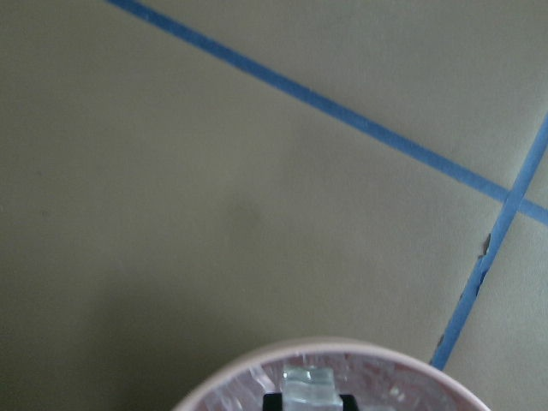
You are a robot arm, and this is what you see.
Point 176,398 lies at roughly 27.2 centimeters from the camera.
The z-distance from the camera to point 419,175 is 28.0 centimeters.
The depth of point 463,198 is 28.0 centimeters.
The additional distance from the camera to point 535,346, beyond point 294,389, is 12.4 centimeters.
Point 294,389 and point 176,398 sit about 15.4 centimeters from each other.
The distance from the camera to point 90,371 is 27.3 centimeters.
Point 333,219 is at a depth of 27.8 centimeters.
